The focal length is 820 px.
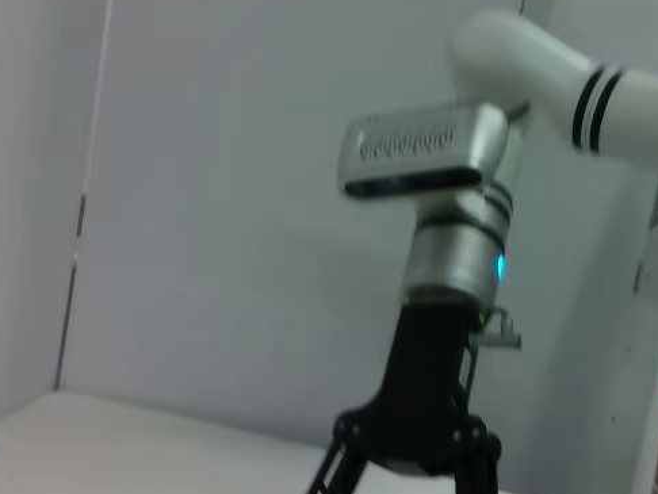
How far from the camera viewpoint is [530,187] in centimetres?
80.6

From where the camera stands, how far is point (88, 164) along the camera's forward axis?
2.705 feet

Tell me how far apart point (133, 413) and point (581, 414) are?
449 mm

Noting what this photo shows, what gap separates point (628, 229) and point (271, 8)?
42.8 cm

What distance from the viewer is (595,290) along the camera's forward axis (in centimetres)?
83.3

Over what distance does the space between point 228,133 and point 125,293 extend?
0.193 m

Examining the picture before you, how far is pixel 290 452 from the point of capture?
79.8cm

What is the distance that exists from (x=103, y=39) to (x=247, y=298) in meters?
0.287

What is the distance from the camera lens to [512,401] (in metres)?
0.836

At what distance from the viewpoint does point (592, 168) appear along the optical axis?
0.800 meters

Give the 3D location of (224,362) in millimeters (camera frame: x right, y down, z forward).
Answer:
(-106, 117, 848)

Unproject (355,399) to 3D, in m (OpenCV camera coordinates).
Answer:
(0.027, 0.156, 0.845)

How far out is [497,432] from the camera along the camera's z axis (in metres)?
0.841

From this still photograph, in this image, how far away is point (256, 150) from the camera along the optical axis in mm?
814

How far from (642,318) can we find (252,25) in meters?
1.146

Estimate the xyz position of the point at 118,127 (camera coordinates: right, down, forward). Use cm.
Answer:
(-20.6, -11.7, 81.9)

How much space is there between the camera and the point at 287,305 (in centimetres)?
83.5

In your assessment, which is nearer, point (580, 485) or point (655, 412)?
point (580, 485)

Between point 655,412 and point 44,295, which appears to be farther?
point 655,412

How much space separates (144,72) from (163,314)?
0.241m

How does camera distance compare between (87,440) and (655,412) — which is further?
(655,412)
